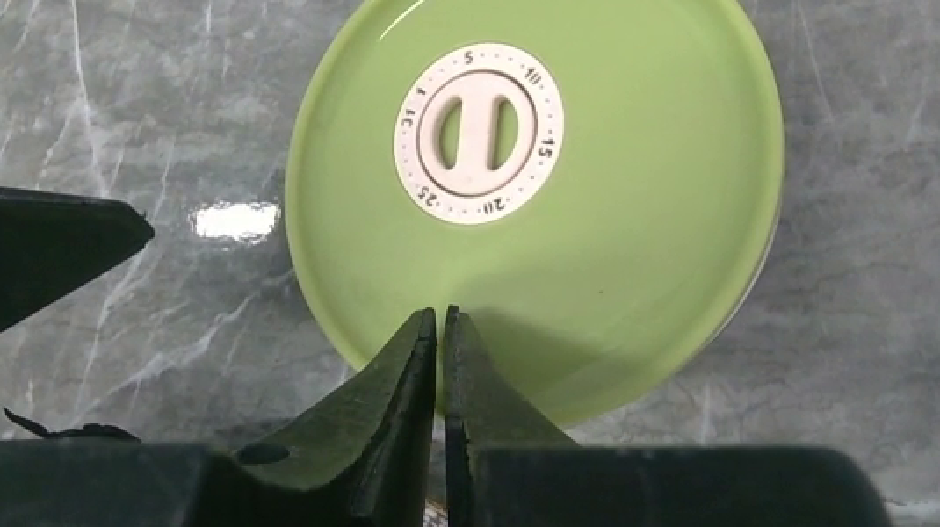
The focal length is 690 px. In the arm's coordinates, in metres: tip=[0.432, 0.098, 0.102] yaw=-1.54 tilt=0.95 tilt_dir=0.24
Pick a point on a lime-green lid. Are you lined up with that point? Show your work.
Lime-green lid: at (622, 241)
Going straight down, the gripper lands at: (524, 307)
Gap right in the picture ≈ 0.039 m
Gap up in the picture ≈ 0.019 m
Picture right, in the arm's axes = (cos(yaw), sin(yaw)) = (cos(-1.54), sin(-1.54)) = (0.031, -1.000)
Picture up, in the arm's axes = (-sin(yaw), cos(yaw)) = (1.000, 0.031)
Move = gap right × picture right + gap up × picture up = 0.039 × (0.031, -1.000) + 0.019 × (1.000, 0.031) = (0.020, -0.038) m
Goal = tip + move = (0.432, 0.098) + (0.020, -0.038) = (0.452, 0.060) m
Length of the move = √(0.020² + (-0.038)²) = 0.043 m
Lined up (within 0.02 m)? 0.043 ≥ 0.02, so no
